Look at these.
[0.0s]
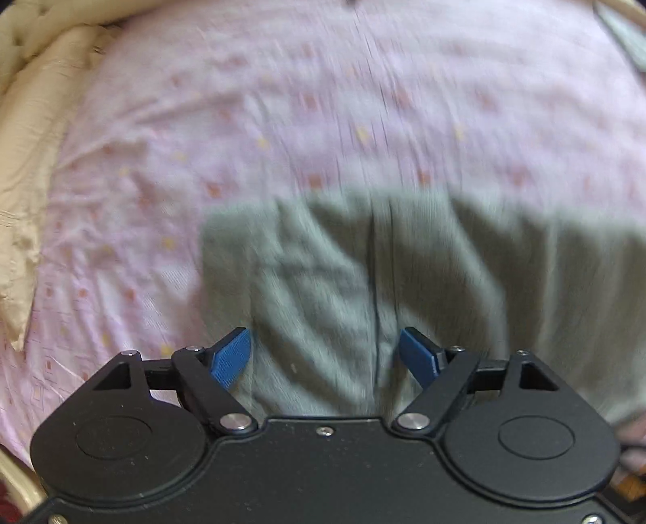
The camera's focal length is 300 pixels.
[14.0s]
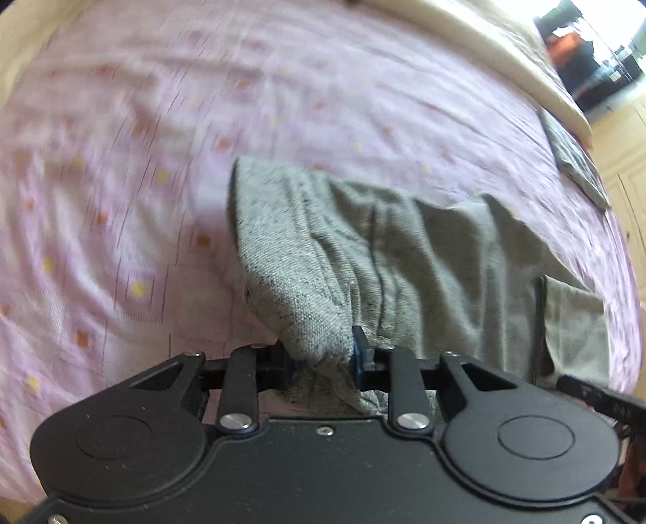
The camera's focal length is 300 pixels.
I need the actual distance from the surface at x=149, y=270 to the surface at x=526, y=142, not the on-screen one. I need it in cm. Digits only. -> 63.5
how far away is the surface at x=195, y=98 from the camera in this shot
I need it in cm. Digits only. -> 22.4
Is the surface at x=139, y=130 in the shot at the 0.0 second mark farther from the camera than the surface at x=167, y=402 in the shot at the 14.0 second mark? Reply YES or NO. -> YES
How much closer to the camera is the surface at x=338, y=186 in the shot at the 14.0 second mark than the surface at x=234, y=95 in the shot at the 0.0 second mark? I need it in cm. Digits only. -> 4.6
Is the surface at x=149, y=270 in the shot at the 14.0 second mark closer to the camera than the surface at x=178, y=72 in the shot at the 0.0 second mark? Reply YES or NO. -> YES
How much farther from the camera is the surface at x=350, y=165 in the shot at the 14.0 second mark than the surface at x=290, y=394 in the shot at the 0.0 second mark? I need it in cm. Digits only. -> 8.7
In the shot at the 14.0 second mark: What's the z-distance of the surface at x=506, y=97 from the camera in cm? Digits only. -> 51.8
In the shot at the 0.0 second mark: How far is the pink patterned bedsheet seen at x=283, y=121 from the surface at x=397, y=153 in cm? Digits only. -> 9.8
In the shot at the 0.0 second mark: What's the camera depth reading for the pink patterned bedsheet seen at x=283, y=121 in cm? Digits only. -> 23.0
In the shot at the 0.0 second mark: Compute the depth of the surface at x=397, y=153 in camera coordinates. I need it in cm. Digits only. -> 21.0
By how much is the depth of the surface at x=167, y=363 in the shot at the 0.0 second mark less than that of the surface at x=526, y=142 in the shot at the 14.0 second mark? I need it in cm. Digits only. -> 36.7
